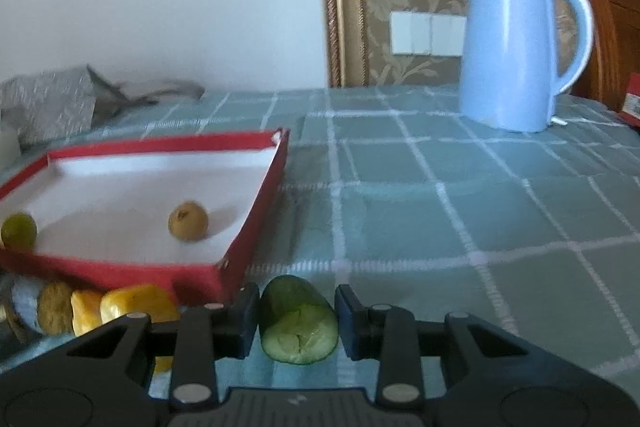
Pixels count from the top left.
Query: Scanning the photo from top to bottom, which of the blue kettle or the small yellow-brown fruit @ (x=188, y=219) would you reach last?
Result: the small yellow-brown fruit
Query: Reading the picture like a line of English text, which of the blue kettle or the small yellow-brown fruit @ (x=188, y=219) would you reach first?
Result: the small yellow-brown fruit
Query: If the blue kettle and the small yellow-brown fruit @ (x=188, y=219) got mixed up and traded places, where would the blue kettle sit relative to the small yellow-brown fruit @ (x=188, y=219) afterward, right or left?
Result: left
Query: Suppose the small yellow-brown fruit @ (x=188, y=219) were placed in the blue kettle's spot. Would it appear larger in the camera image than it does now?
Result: no
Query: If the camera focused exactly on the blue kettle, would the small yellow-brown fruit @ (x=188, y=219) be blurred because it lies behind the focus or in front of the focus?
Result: in front of the focus
